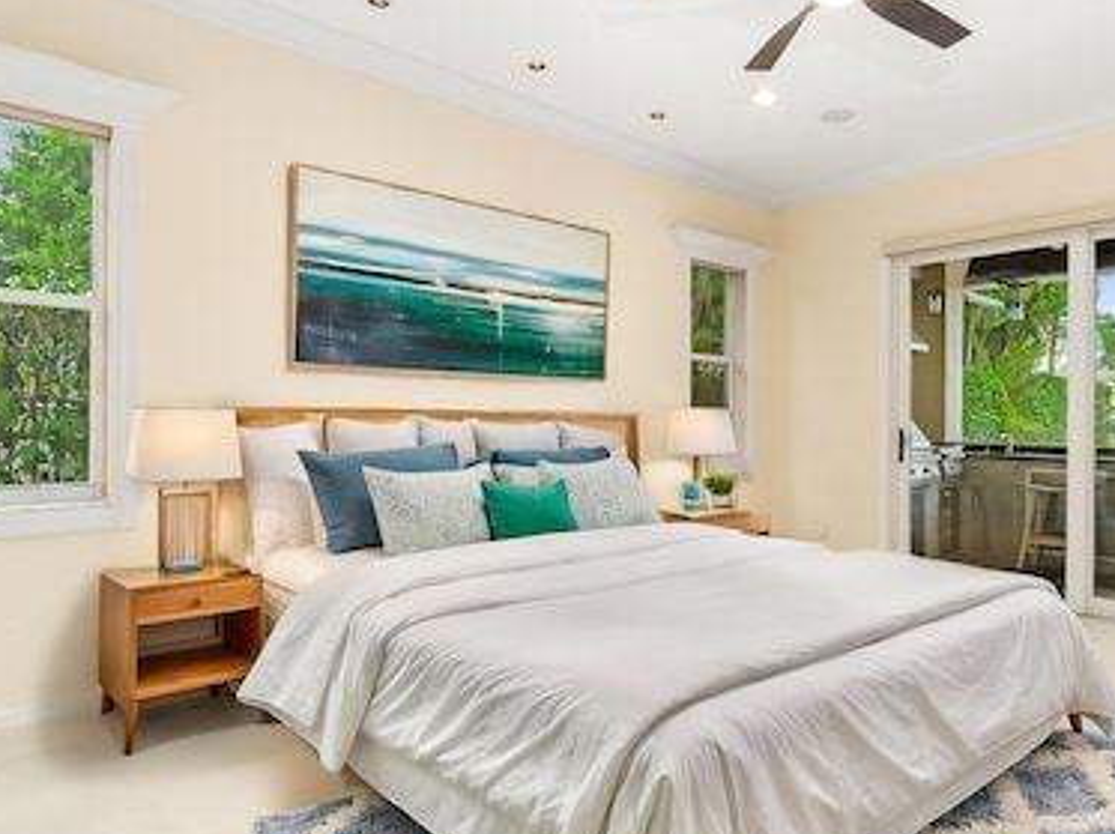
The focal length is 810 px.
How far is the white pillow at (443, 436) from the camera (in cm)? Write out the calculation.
Opposite edges: (417, 442), (476, 442)
Physical span ≈ 27.5 cm
Span in the image = 476 − 417 = 59 px
Distance from the camera = focal length × physical span / span in the image = 810 × 27.5 / 59 = 377.5 cm
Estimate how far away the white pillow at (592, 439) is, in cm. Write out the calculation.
Opposite edges: (560, 432), (627, 443)
Physical span ≈ 36.2 cm
Span in the image = √((627 − 560)² + (443 − 432)²) = 68 px
Distance from the camera = focal length × physical span / span in the image = 810 × 36.2 / 68 = 431.2 cm
